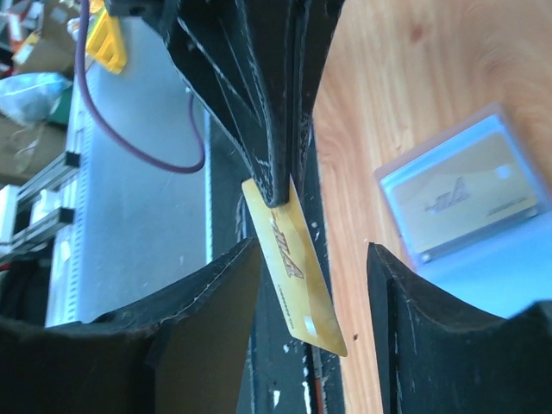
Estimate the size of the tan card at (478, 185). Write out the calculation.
Actual size ≈ 8.6 cm
Edges: (400, 212), (523, 170)
Apparent size = √((523 - 400)² + (212 - 170)²) = 130 px
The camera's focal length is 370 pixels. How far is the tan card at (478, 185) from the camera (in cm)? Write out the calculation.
Distance = focal length · actual size / apparent size = 370 · 8.6 / 130 = 24.5 cm
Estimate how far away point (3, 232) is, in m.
0.790
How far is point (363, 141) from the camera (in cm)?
32.0
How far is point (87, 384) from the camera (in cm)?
4.9
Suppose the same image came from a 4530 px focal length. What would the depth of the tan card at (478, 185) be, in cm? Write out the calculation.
Distance = focal length · actual size / apparent size = 4530 · 8.6 / 130 = 299.7 cm
